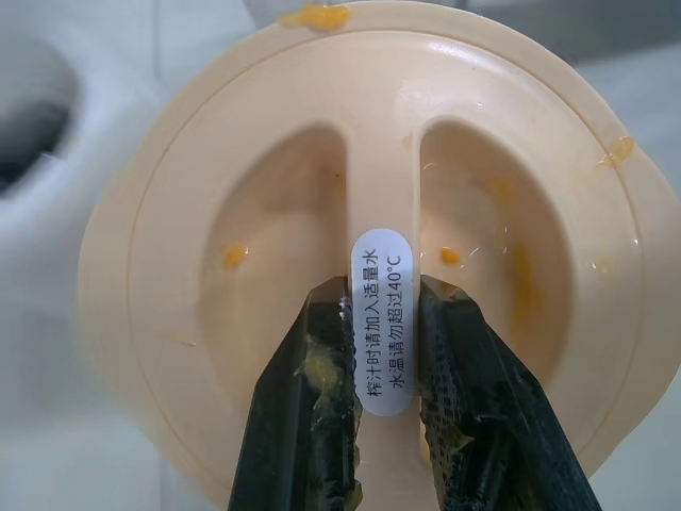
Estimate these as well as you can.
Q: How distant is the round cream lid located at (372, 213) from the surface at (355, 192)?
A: The straight-line distance between the surface at (355, 192) and the round cream lid located at (372, 213) is 0.6 cm.
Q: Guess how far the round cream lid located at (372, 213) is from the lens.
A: The range from the camera to the round cream lid located at (372, 213) is 9.1 cm.
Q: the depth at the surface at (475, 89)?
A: The z-distance from the camera to the surface at (475, 89) is 9.9 cm.
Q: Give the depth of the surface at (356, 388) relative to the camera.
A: The z-distance from the camera to the surface at (356, 388) is 9.0 cm.
